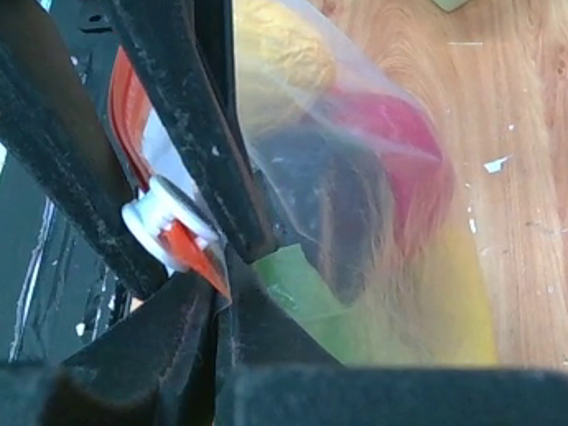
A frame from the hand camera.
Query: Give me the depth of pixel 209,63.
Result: Estimated at 13.0 centimeters.
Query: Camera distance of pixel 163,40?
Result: It's about 9.3 centimeters away.
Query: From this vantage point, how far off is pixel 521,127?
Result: Looks like 40.3 centimeters.
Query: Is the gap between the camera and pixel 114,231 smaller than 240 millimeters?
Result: yep
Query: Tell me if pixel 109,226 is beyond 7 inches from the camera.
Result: nope
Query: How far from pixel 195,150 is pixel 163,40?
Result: Around 1.8 centimeters.
